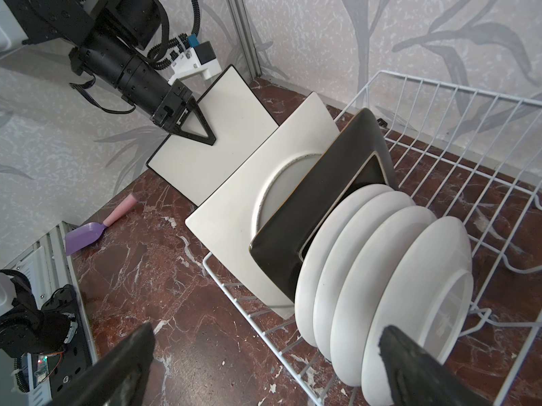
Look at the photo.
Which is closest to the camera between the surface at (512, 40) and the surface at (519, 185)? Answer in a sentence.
Measured from the camera, the closer of the surface at (512, 40) and the surface at (519, 185) is the surface at (512, 40).
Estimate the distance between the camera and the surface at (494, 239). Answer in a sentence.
From the viewpoint of this photo, the surface at (494, 239) is 352 mm away.
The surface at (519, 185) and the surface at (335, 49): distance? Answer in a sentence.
The surface at (519, 185) and the surface at (335, 49) are 421 mm apart.
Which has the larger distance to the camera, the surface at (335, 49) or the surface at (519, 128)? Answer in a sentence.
For the surface at (335, 49) versus the surface at (519, 128), the deeper object is the surface at (335, 49).
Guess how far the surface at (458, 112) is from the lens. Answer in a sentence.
Measured from the camera, the surface at (458, 112) is 429 mm away.
